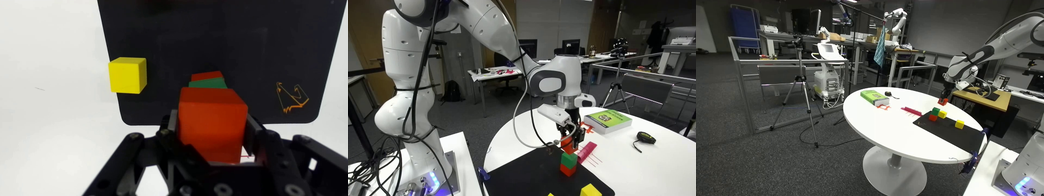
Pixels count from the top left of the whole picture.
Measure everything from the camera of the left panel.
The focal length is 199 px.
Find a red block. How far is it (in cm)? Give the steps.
Pixel: (212, 120)
Opposite edges: (178, 121), (244, 128)
Apparent size = sqrt((244 - 178)^2 + (128 - 121)^2) = 66 px
Physical size: about 5.0 cm
Depth = focal length * physical size / apparent size = 199 * 5.0 / 66 = 15.1 cm
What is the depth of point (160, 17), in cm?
31.8
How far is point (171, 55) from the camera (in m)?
0.34
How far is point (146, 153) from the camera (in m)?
0.12
